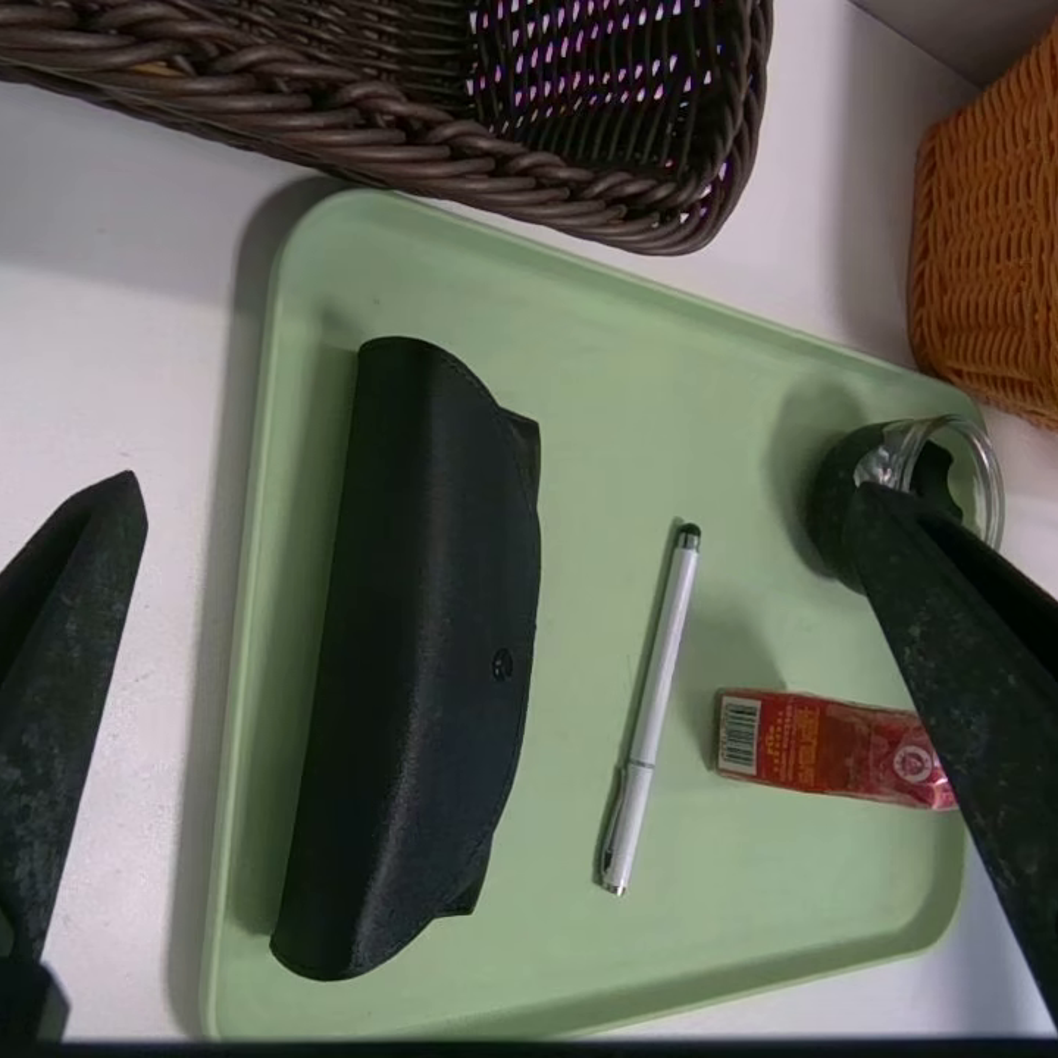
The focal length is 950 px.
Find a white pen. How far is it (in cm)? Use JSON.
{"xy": [638, 769], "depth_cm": 34.6}
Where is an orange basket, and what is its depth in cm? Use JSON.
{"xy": [979, 259], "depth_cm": 41.5}
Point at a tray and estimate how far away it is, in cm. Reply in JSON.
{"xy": [691, 401], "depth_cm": 37.1}
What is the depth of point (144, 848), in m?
0.259
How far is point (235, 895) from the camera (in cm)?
27.1
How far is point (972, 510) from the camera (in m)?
0.405
